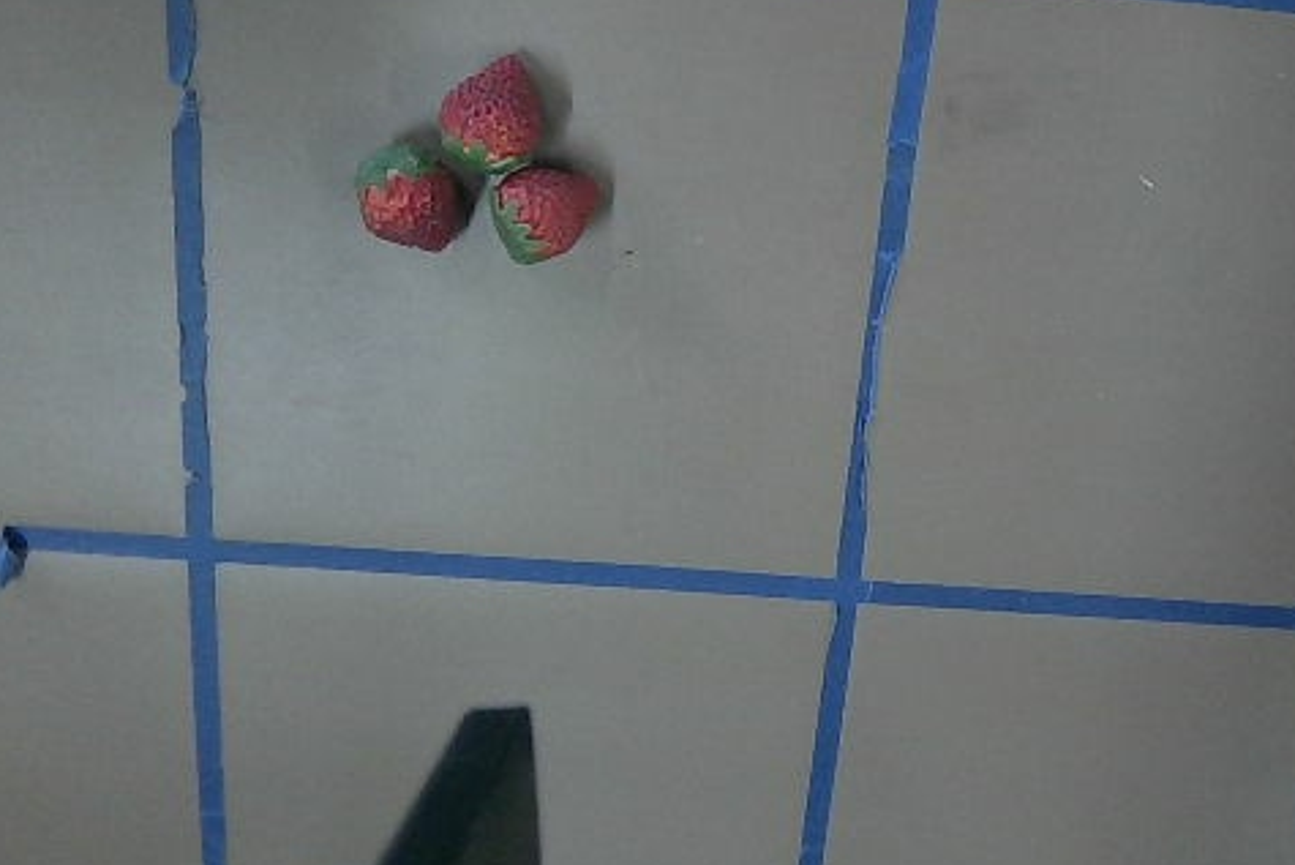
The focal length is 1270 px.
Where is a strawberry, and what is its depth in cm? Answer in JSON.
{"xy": [410, 195], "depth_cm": 41.1}
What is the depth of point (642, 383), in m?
0.463
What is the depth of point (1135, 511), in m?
0.487
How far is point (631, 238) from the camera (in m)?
0.448
